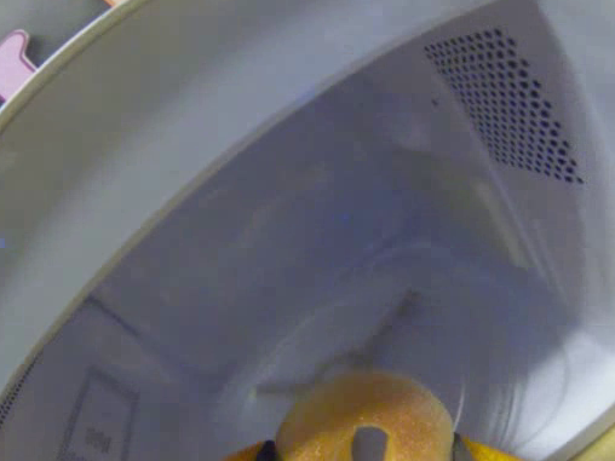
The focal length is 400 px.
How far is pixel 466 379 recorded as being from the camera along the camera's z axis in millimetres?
172

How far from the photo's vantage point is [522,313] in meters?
0.184

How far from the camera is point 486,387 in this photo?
161 mm

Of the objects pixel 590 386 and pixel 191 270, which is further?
pixel 191 270

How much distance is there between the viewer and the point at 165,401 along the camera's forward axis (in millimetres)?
251

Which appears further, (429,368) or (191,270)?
(191,270)

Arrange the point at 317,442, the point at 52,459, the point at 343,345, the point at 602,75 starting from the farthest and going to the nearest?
the point at 343,345 → the point at 52,459 → the point at 317,442 → the point at 602,75

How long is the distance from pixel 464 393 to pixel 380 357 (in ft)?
0.214

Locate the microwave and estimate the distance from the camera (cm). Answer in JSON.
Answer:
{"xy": [257, 241], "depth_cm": 29.2}

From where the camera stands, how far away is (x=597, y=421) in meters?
0.113

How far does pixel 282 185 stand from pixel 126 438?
0.752 feet

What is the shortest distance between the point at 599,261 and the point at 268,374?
0.776 feet

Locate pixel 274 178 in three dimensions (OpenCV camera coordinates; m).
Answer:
(-0.025, -0.044, 0.284)

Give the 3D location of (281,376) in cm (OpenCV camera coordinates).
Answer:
(-2.1, 11.8, 25.8)

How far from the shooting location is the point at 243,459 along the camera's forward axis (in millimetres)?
112

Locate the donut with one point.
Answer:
(363, 456)

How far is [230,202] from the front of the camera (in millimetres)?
281

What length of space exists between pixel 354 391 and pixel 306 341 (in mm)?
158

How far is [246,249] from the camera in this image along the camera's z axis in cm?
29.1
